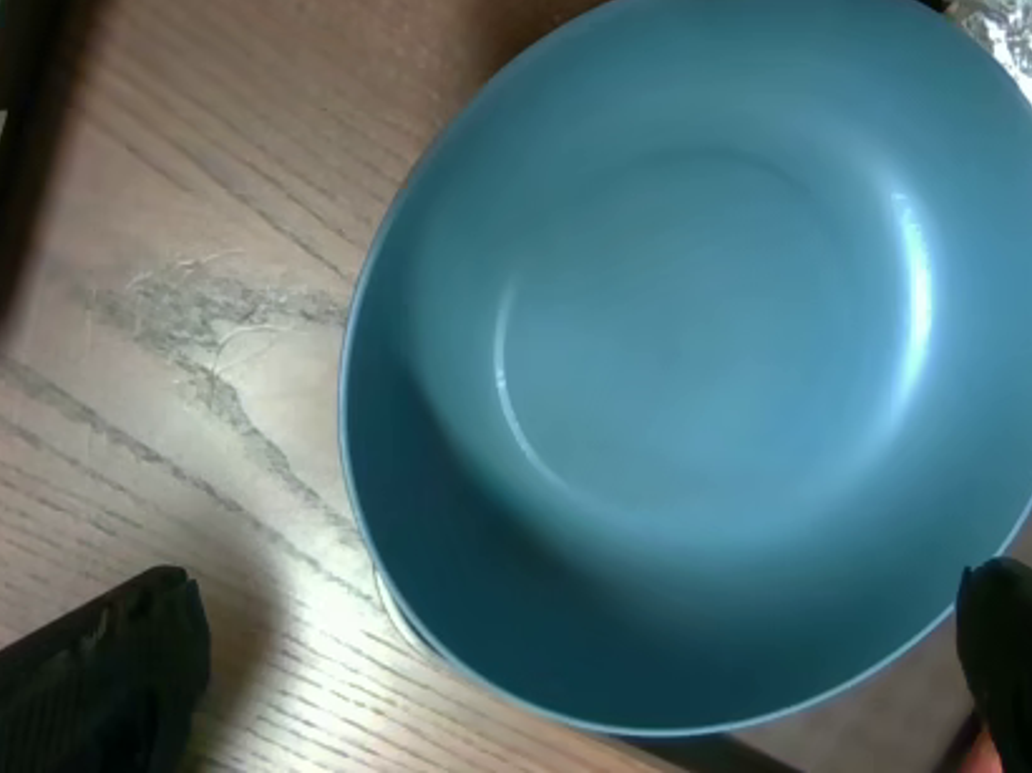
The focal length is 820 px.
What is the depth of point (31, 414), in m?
0.239
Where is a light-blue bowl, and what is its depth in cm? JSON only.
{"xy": [716, 333], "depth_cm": 25.5}
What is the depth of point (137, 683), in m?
0.081
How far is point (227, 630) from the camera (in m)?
0.261
